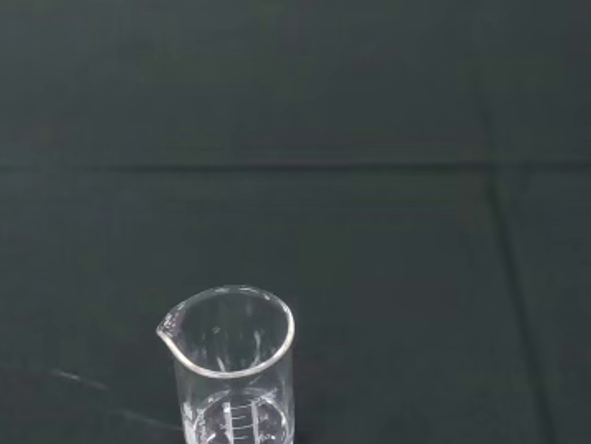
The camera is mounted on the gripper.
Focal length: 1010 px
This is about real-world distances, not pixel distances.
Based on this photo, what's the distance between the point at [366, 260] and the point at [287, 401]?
0.179 meters
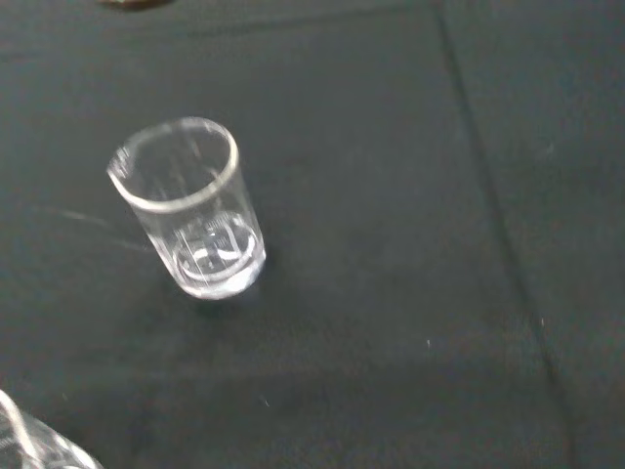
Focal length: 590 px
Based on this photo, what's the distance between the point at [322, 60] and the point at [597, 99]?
0.223 meters
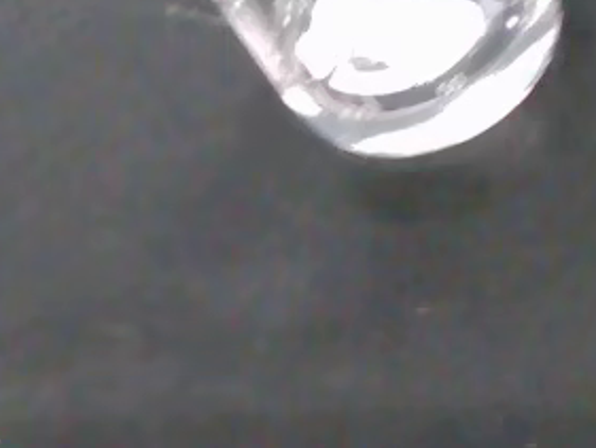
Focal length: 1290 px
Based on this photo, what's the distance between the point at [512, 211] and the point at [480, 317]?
0.024 meters
